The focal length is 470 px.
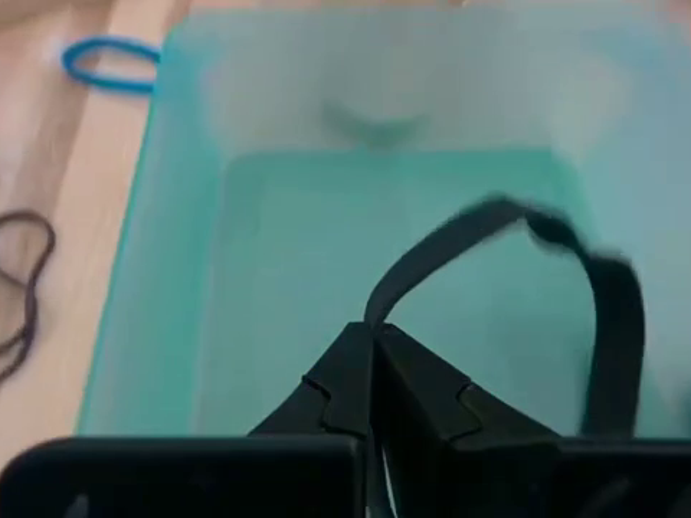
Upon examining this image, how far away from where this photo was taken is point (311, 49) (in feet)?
0.598

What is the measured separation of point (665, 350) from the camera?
0.578 feet

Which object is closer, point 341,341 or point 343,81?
point 341,341

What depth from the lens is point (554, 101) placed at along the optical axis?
8.20 inches

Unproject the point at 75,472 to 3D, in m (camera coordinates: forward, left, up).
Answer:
(0.034, 0.021, -0.016)

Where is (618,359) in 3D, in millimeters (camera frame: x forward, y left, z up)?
(175, -100, -37)

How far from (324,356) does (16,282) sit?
0.166 m

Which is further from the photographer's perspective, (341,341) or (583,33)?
(583,33)

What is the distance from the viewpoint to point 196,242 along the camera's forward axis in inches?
7.38

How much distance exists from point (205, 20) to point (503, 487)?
0.581ft

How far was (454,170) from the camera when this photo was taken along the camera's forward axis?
0.222 m

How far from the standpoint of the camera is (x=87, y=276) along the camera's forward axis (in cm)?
18.9

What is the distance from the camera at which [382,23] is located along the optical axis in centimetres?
17.5

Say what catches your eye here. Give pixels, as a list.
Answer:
- black rubber band [616,317]

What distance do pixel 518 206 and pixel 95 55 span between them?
9.63 inches

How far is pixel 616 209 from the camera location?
0.201m

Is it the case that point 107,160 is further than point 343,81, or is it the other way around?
point 107,160
